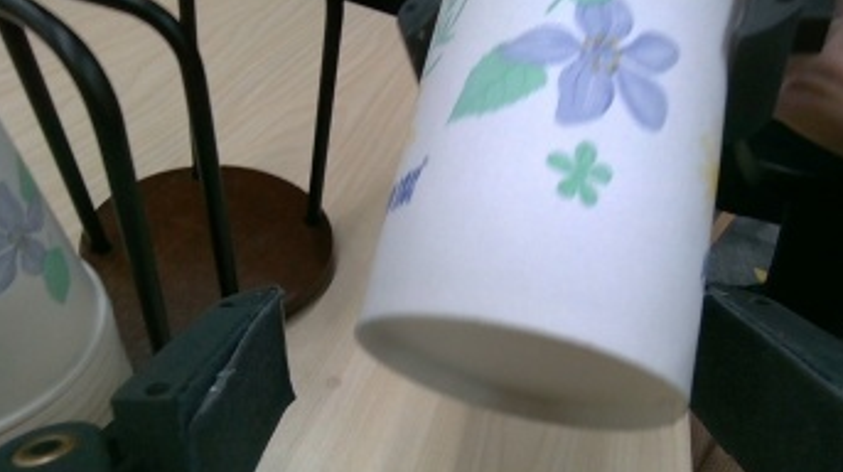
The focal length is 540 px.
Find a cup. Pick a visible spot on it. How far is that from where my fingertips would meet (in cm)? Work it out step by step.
Where the fingertips would meet: at (481, 315), depth ≈ 11.4 cm
Cup: at (534, 298), depth ≈ 6.7 cm
Forward = object depth − fingertip depth = 6.7 − 11.4 = -4.7 cm
Right of the fingertips ≈ 0.3 cm
Down from the fingertips ≈ -0.5 cm
Straight-line distance = √(forward² + right² + down²) = √((-4.7)² + 0.3² + (-0.5)²) = 4.7 cm
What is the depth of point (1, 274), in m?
0.110
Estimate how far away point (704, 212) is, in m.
0.079
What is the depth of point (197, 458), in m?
0.065
